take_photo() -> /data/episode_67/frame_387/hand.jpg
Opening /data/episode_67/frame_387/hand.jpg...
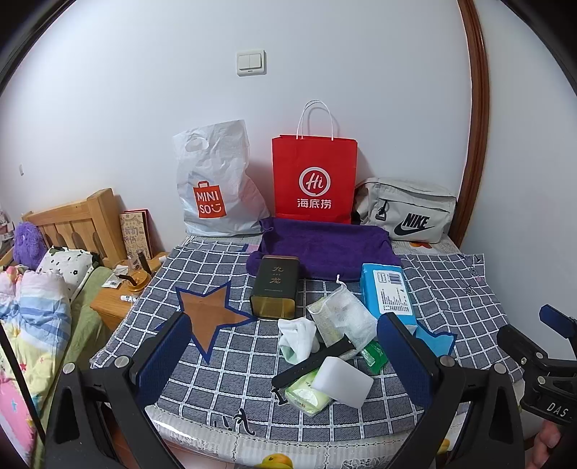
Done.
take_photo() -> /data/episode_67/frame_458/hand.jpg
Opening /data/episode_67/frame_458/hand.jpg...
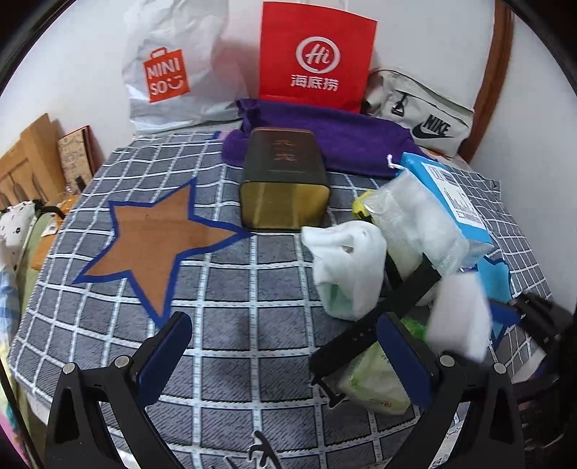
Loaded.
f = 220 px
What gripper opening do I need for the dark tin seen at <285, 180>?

About 7.4 centimetres.

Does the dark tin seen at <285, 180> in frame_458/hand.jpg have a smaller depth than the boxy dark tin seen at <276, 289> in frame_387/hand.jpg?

Yes.

